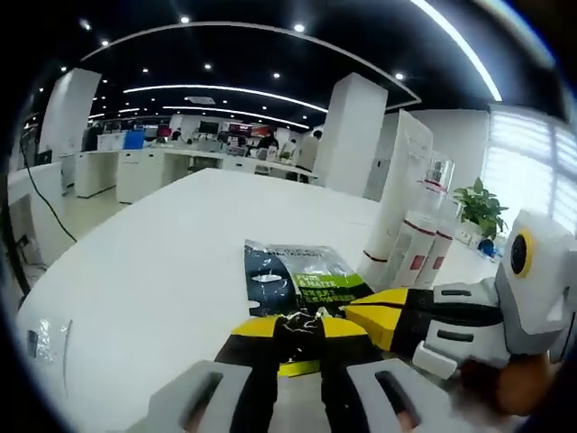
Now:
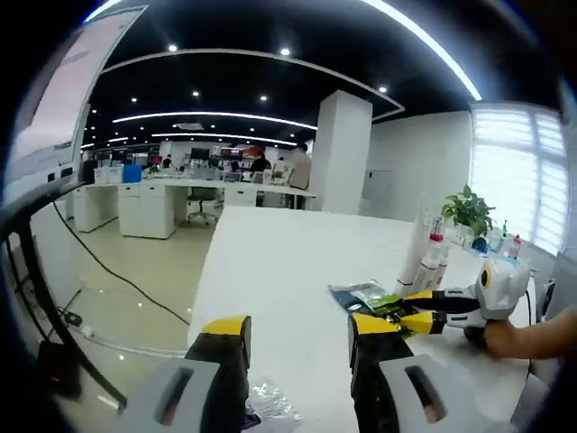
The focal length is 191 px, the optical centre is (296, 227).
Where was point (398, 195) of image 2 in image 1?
hidden
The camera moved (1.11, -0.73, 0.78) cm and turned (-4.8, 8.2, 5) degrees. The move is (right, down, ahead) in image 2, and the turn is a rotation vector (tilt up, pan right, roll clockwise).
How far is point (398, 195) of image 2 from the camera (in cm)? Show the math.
Match in image 1: hidden, so can't triangulate
Estimated depth ≈ 261.4 cm
